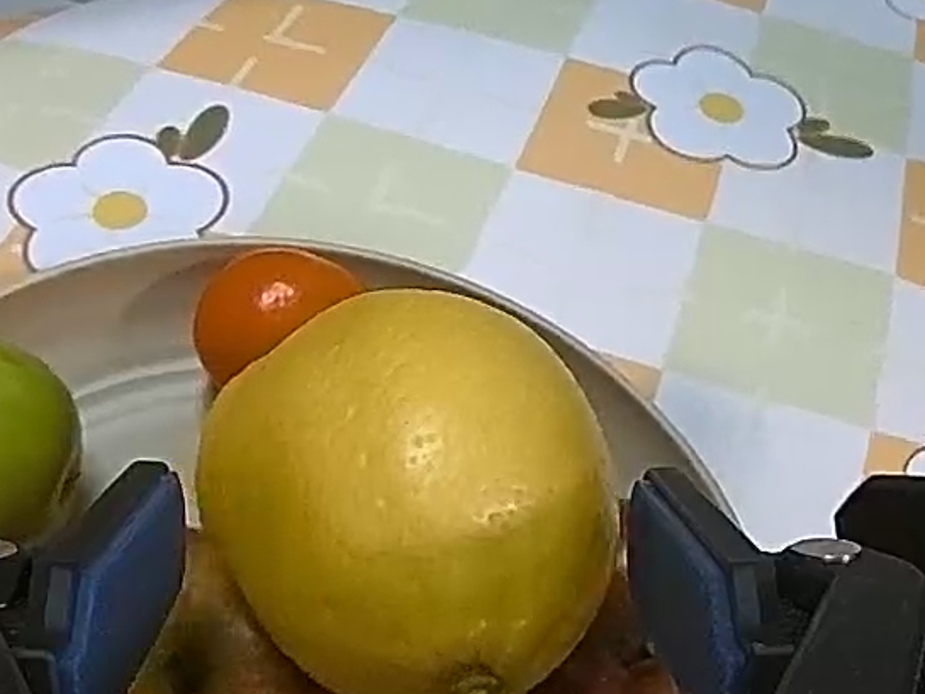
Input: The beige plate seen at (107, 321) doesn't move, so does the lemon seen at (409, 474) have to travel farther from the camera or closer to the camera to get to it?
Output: Farther
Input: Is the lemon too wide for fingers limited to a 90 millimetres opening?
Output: No
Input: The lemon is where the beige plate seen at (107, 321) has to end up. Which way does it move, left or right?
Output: Right
